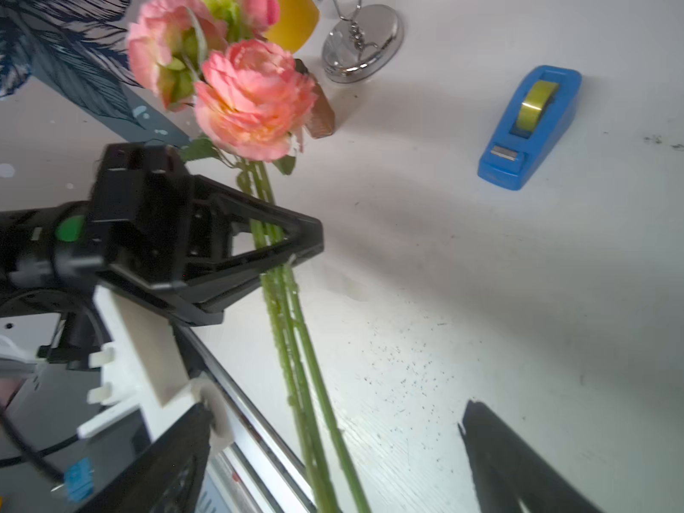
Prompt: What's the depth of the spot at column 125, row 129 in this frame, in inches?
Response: Roughly 22.7 inches from the viewpoint.

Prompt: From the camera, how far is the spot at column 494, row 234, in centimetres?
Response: I'd say 32.3 centimetres.

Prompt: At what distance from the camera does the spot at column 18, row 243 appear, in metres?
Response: Close to 0.143 metres.

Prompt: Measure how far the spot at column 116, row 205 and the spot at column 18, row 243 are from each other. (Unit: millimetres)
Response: roughly 69 millimetres

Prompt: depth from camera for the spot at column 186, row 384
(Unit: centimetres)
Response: Close to 14.5 centimetres.

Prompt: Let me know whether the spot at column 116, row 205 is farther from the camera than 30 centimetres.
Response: Nope.

